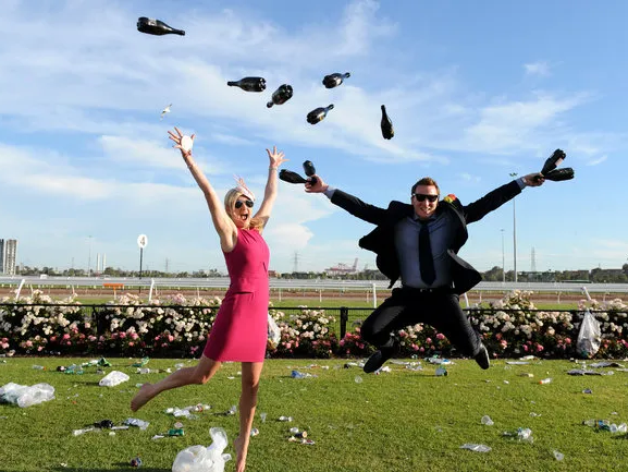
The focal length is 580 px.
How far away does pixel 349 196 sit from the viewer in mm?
5015

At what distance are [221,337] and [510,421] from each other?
11.9 feet

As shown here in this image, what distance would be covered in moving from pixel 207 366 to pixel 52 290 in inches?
1523

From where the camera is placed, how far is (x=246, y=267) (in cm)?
426

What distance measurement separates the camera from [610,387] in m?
8.28

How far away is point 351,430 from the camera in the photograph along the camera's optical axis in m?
5.69

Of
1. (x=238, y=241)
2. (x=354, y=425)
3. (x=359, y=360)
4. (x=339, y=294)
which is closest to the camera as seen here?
(x=238, y=241)

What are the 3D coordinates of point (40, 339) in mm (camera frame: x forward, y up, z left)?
(10887, -1958, 5173)

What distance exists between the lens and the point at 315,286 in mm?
25256

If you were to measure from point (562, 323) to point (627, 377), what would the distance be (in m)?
2.83

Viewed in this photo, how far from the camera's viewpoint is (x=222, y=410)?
6464mm

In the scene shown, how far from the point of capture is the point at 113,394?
284 inches

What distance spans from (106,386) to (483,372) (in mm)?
5824

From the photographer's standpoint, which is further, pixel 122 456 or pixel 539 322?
pixel 539 322

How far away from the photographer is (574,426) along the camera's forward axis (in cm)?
601

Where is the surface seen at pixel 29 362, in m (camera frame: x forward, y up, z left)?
(9.81, -2.15, 4.85)

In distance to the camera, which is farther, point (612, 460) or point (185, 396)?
point (185, 396)

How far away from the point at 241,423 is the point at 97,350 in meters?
7.29

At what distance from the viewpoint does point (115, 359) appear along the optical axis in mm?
10428

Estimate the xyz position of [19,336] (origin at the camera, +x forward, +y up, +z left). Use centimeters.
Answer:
(1108, -193, 569)

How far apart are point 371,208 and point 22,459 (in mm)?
3513

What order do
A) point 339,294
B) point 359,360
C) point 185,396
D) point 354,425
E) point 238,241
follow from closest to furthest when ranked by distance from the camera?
point 238,241, point 354,425, point 185,396, point 359,360, point 339,294

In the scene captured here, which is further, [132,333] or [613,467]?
[132,333]
